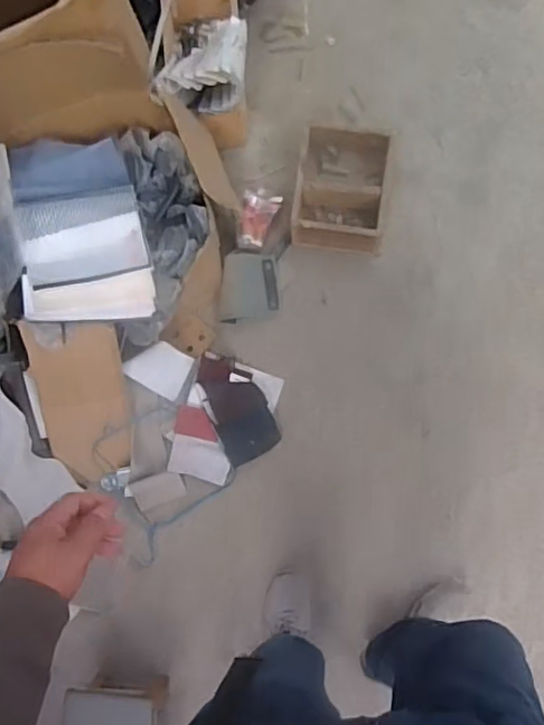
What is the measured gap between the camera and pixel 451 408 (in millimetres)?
1449

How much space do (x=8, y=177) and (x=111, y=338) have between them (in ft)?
1.255

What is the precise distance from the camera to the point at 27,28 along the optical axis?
1220 millimetres

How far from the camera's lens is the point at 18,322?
1.266m

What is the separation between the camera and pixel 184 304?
1510 millimetres

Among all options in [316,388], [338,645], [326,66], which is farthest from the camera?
[326,66]

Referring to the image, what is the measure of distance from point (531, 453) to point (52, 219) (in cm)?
116.3

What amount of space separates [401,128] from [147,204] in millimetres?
662

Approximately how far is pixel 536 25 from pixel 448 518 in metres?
1.224

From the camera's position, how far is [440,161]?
63.56 inches

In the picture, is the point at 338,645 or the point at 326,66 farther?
the point at 326,66

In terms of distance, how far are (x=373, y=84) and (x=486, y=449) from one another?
94.8 centimetres

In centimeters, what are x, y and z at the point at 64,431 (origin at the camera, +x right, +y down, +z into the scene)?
(-46.5, 16.3, 137.3)

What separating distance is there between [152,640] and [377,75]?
1.477m

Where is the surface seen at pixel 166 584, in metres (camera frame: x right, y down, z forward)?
(-0.247, 0.527, 1.395)

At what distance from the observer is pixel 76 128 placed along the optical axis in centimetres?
144.0

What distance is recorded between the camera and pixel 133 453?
4.684 ft

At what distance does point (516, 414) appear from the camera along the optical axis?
141.9cm

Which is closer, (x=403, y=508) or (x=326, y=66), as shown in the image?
(x=403, y=508)

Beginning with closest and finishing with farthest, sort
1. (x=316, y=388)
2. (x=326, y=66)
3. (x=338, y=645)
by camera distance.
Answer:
(x=338, y=645)
(x=316, y=388)
(x=326, y=66)

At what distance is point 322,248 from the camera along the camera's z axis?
151.3 cm

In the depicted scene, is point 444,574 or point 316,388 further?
point 316,388

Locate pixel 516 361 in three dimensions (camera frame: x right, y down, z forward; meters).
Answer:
(0.553, 0.012, 1.455)
